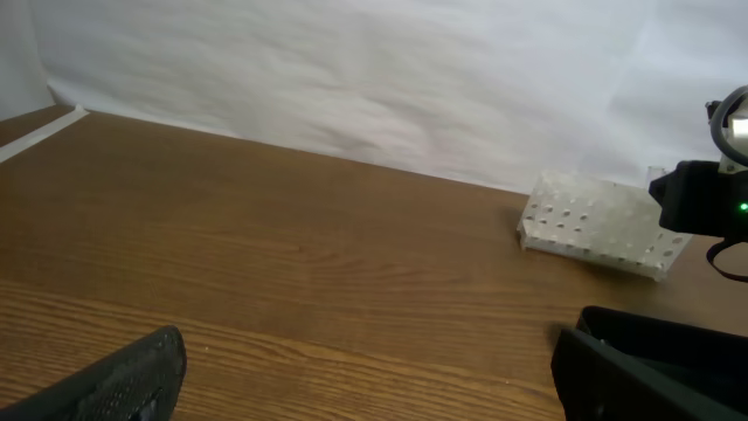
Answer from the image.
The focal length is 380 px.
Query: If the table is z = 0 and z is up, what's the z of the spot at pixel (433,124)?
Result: Roughly 87 millimetres
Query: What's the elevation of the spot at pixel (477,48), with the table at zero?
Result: Roughly 207 millimetres
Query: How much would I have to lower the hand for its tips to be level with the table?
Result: Roughly 176 millimetres
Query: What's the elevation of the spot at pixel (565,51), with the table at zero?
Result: Roughly 225 millimetres
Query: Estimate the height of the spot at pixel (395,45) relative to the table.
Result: Roughly 191 millimetres
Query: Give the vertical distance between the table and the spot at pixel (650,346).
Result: Roughly 20 millimetres
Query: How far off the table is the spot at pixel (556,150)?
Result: Roughly 83 millimetres
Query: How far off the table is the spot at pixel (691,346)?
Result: Roughly 29 millimetres
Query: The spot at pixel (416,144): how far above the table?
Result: Roughly 48 millimetres
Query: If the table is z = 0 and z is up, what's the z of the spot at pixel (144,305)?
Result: Roughly 0 millimetres
